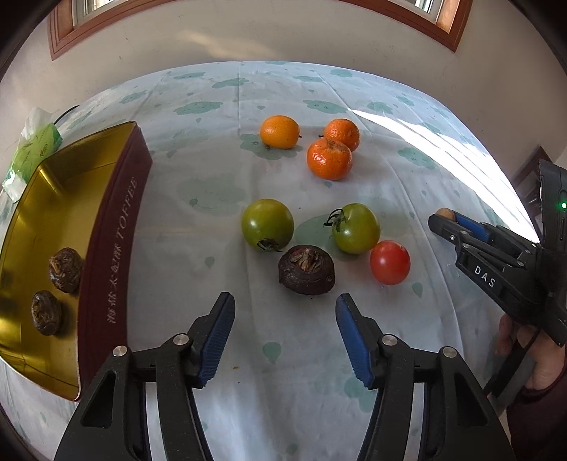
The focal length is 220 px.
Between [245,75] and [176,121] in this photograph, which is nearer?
[176,121]

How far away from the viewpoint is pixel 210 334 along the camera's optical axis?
0.080 metres

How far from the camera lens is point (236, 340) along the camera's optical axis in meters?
0.123

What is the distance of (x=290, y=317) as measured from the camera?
135mm

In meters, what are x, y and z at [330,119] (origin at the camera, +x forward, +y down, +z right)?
(0.259, -0.164, 0.062)

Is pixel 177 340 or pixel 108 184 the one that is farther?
pixel 108 184

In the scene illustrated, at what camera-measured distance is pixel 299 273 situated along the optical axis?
13.1cm

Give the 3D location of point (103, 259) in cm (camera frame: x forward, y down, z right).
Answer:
(10.2, 1.2, -11.4)

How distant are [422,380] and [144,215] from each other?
216 mm

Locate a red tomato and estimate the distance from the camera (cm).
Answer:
(390, 261), 13.2 cm

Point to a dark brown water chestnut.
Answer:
(307, 270)

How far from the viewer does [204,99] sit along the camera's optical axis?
0.870 ft

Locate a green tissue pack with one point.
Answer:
[34, 153]

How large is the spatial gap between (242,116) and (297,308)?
0.234 metres

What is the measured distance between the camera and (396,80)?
0.570 m

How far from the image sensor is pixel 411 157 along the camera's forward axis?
244 millimetres

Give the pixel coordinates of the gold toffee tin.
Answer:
(53, 199)

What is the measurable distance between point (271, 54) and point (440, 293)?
74.5 cm

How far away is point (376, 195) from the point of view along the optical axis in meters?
0.197

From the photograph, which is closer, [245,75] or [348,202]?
[348,202]

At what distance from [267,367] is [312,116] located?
284 millimetres
